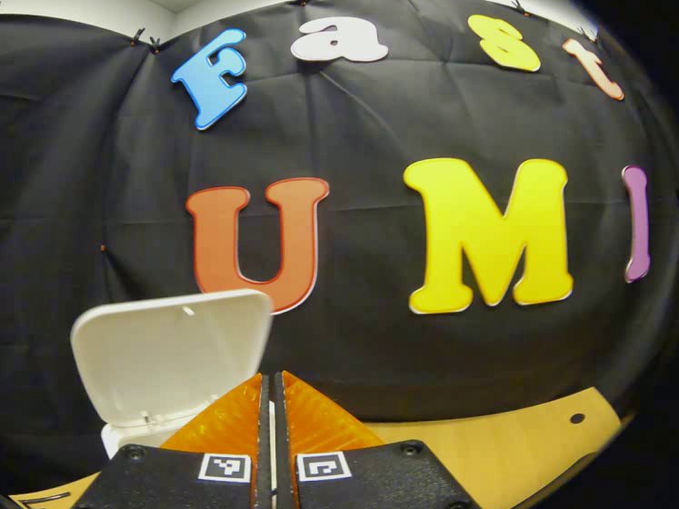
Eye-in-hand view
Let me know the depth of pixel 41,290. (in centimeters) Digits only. 39.2
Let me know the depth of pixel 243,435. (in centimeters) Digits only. 7.9
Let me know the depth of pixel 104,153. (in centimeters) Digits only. 54.8
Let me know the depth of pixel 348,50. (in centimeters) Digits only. 52.3
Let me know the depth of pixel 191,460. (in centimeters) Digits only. 5.4
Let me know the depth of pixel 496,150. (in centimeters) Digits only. 45.4
